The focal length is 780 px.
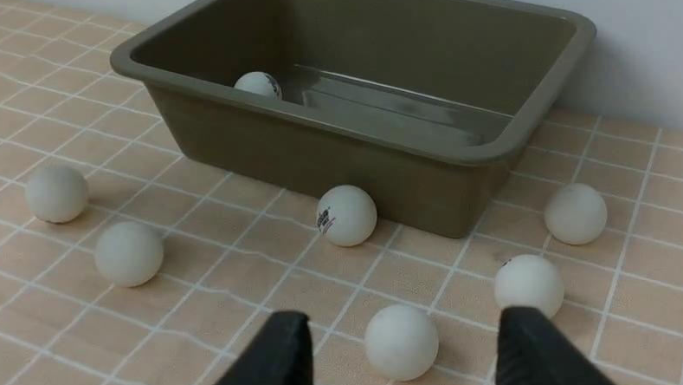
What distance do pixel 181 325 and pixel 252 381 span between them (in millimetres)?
397

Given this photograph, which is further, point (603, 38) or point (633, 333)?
point (603, 38)

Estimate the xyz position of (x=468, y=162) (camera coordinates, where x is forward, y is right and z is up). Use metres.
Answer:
(0.448, 0.073, 0.017)

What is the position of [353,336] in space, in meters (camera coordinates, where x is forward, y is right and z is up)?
(0.466, 0.007, -0.084)

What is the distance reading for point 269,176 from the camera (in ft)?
1.904

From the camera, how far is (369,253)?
1.715ft

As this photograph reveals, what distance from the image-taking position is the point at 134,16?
837 mm

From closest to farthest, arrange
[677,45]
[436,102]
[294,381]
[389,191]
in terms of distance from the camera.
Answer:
[294,381]
[389,191]
[677,45]
[436,102]

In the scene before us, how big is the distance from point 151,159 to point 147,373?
0.218 meters

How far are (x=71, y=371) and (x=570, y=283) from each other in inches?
11.85

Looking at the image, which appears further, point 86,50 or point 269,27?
point 86,50

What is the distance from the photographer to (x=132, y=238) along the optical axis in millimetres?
494

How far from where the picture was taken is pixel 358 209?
50.8 cm

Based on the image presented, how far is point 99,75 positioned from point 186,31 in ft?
0.514

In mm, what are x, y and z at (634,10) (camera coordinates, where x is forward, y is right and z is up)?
(593, 226, 140)

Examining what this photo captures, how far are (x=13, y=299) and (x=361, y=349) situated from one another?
221 mm

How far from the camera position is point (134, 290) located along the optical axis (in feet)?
1.655

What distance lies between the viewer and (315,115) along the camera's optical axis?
491 millimetres

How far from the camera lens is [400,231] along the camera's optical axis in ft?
1.770

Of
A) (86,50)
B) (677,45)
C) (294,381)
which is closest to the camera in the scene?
(294,381)

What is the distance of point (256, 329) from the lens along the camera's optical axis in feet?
1.553

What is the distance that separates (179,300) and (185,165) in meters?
0.150

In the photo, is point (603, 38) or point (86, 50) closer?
point (603, 38)
